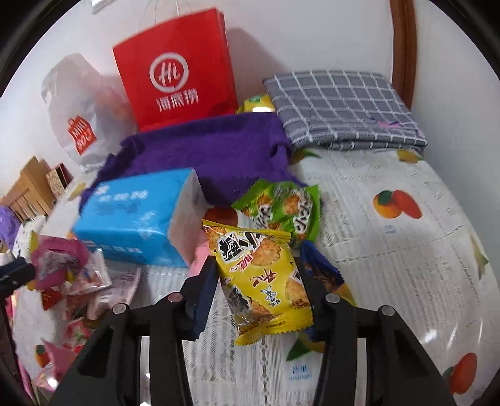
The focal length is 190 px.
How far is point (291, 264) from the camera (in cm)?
8.9
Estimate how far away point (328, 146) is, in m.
0.285
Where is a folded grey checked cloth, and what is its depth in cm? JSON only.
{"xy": [341, 106], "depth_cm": 32.0}
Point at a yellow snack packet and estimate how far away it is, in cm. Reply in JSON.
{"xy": [259, 278], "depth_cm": 8.7}
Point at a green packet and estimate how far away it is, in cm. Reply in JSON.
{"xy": [281, 212], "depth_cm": 16.8}
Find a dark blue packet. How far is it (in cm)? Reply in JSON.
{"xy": [322, 272], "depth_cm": 14.5}
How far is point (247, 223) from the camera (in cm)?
20.6
